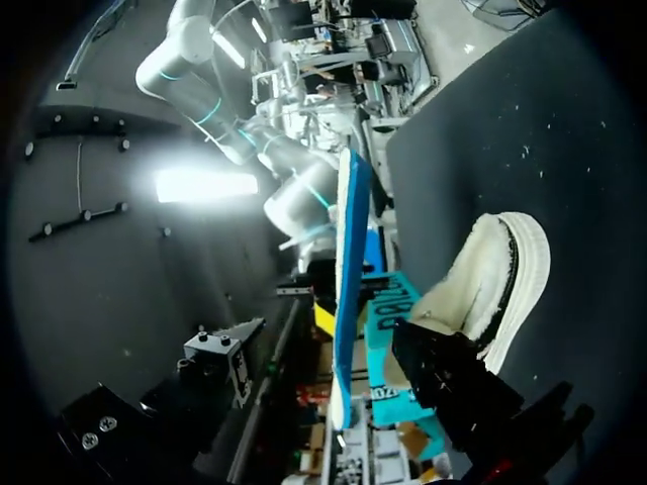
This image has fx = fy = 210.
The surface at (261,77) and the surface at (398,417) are 8.1 ft apart.
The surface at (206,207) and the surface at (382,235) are 8.8 ft apart.
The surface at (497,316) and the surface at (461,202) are 0.6 ft apart.
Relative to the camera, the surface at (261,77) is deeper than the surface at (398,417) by 3.6 ft.
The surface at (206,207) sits 9.2 ft from the camera.
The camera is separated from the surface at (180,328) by 7.0 ft.
